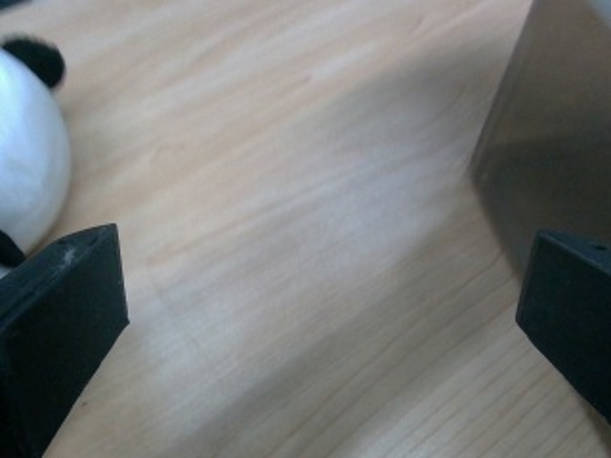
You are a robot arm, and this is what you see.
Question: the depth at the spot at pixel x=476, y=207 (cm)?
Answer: about 22.1 cm

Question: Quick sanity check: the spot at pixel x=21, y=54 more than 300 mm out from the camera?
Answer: no

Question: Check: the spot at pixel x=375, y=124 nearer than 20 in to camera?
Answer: yes

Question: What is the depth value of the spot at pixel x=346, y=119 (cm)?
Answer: about 24.9 cm

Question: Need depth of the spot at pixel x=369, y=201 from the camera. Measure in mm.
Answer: about 222 mm

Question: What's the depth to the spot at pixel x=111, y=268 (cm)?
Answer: about 8.4 cm

